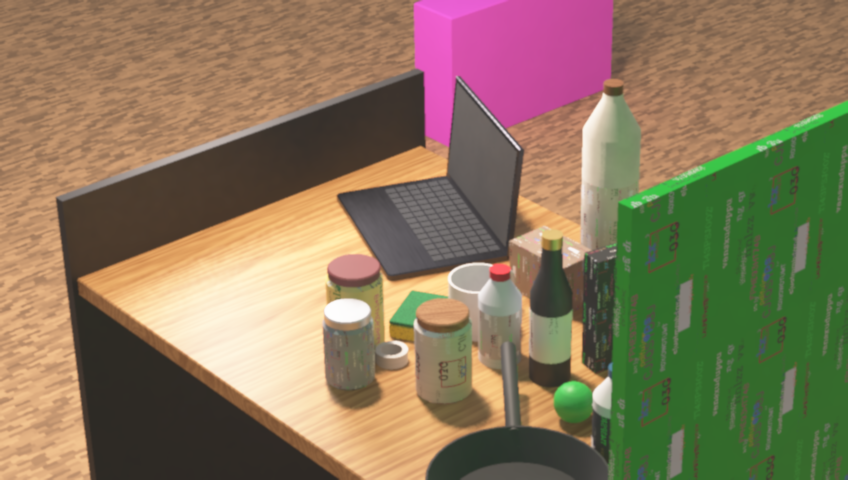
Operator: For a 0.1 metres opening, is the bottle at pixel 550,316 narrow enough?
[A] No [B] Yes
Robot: [B] Yes
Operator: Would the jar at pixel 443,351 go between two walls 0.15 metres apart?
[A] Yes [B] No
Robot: [A] Yes
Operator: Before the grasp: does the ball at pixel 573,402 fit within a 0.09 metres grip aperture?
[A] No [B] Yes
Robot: [B] Yes
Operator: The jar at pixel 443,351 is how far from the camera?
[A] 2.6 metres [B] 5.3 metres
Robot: [A] 2.6 metres
